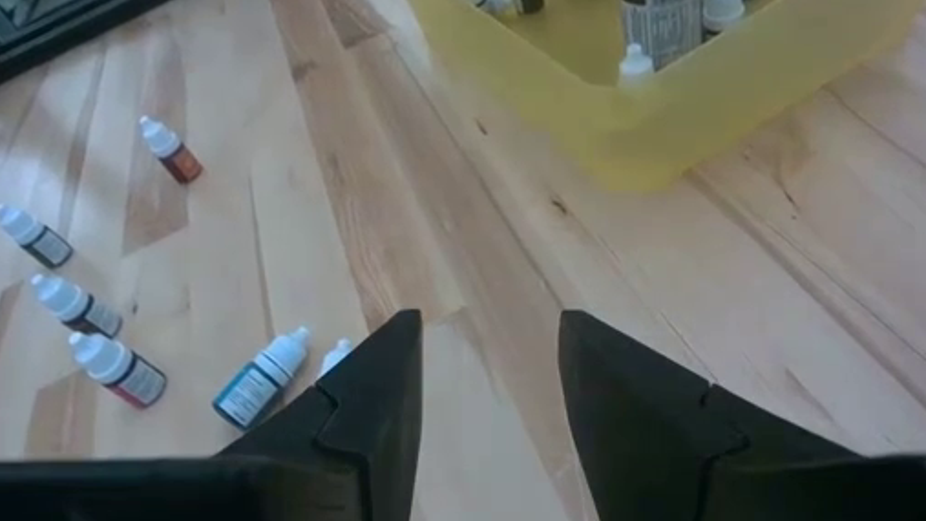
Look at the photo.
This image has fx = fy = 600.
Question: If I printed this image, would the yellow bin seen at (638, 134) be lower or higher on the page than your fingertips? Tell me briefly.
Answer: In the image, the yellow bin seen at (638, 134) appears higher than the fingertips.

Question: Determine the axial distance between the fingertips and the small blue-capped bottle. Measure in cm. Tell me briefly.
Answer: Still 10.4 centimeters.

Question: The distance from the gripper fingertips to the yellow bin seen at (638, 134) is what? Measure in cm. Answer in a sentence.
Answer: The fingertips are 15.1 centimeters from the yellow bin.

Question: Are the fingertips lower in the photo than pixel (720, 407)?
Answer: No.

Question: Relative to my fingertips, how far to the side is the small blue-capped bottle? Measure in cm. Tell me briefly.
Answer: Should be 8.9 centimeters to the left.

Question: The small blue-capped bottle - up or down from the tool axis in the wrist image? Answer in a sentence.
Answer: It's down.

